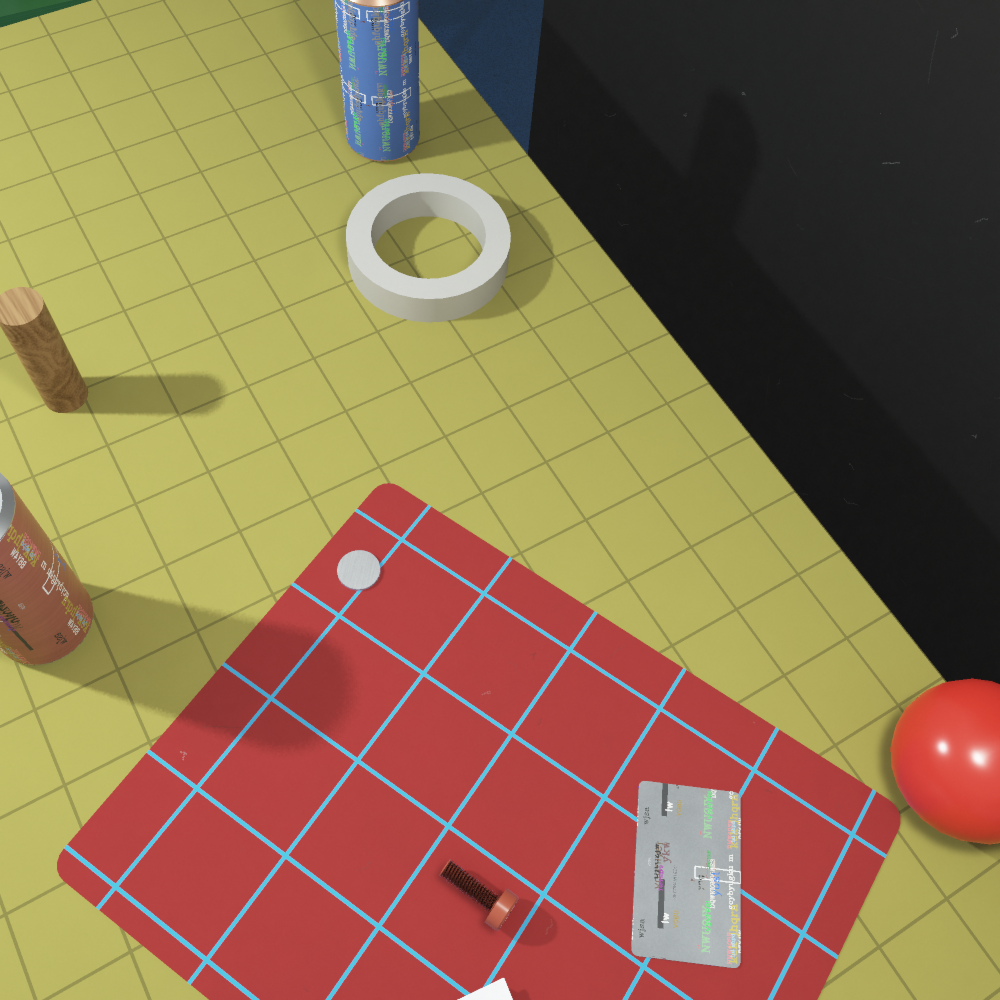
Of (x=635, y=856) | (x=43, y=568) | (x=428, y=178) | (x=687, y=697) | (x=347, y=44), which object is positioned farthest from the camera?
(x=428, y=178)

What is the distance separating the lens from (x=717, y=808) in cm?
55.6

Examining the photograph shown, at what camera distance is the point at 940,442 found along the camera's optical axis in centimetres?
84.8

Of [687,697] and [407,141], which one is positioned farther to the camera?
[407,141]

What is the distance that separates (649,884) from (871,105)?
56.0 cm

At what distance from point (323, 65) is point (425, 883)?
23.57 inches

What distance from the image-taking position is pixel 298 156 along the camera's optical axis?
760 millimetres

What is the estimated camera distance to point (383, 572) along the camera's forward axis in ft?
2.00

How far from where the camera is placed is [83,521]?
615 millimetres

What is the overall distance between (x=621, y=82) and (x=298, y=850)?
79.3cm

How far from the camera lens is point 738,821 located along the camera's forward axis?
0.55 meters

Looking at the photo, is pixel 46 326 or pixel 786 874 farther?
pixel 46 326

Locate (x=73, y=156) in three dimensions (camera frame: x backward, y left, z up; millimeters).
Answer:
(-748, 301, 242)

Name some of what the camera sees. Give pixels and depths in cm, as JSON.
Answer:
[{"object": "cylinder", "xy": [41, 349], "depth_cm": 59.4}, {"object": "card", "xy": [687, 875], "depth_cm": 53.9}]

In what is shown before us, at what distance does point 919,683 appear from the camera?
597 millimetres

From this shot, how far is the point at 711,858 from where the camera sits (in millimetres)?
544

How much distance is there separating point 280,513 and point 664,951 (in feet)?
1.04

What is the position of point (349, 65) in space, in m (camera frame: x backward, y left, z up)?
(-0.693, 0.098, 0.284)
